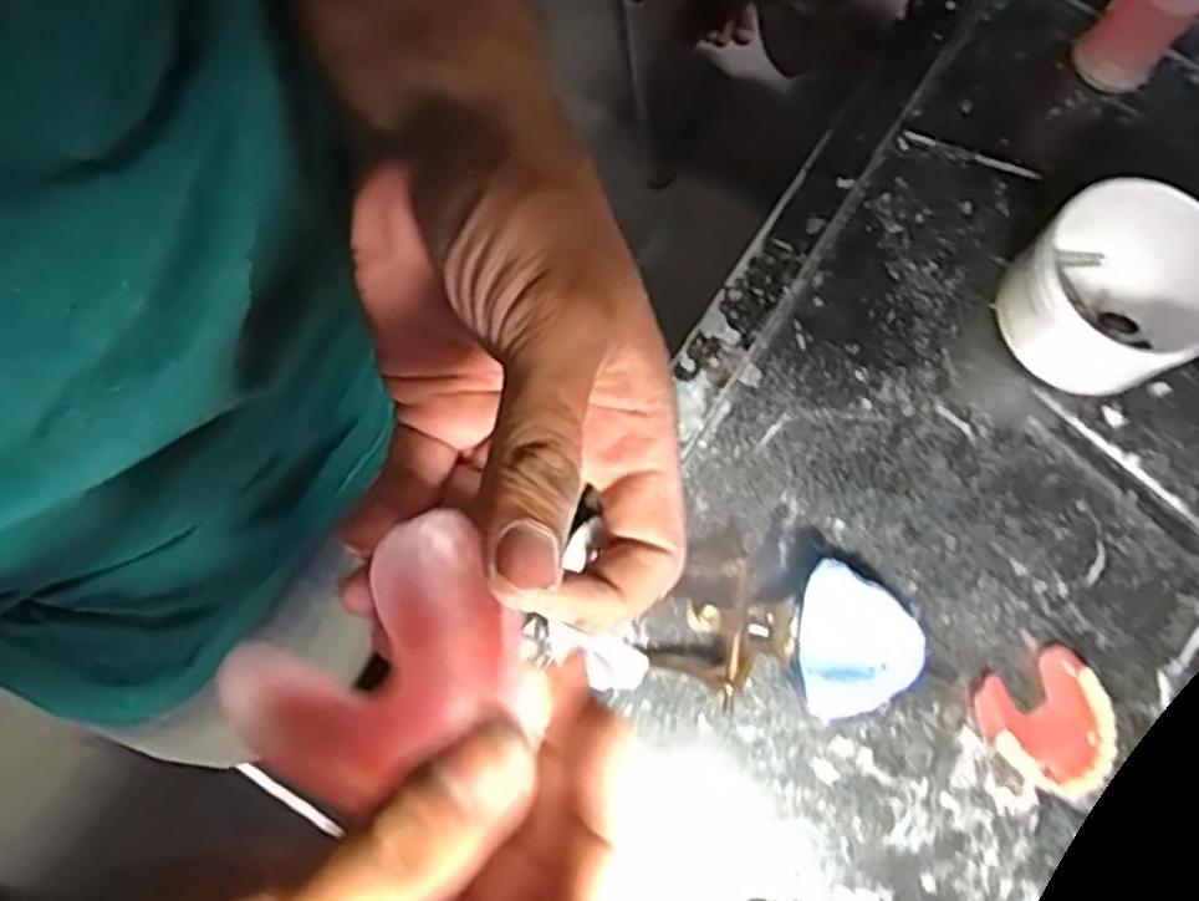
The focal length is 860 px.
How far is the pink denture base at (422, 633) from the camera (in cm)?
18.1
